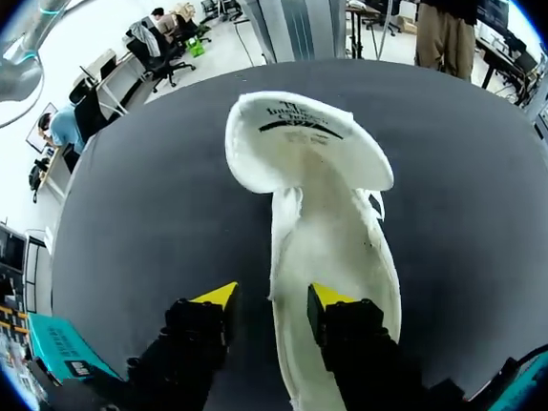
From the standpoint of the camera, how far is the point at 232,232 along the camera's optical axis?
0.23 meters

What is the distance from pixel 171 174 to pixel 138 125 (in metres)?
0.27

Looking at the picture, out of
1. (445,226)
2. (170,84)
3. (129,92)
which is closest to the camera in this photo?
(445,226)

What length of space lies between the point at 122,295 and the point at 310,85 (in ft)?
1.54

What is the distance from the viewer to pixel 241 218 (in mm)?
232

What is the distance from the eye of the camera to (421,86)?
0.849 ft

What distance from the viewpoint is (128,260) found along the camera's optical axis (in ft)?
0.82

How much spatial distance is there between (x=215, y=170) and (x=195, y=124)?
131 millimetres

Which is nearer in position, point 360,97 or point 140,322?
point 140,322

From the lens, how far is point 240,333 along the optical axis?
179mm

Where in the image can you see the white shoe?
(330, 213)

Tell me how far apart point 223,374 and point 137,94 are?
392.7 cm

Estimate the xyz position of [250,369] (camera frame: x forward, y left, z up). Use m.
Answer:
(0.160, 0.025, -0.173)

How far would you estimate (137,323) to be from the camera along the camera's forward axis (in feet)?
0.68

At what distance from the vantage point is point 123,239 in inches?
10.61

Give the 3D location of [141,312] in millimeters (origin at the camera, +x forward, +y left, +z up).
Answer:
(212, 189, -151)

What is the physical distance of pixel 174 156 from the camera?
0.31 meters

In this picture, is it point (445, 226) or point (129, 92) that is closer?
point (445, 226)
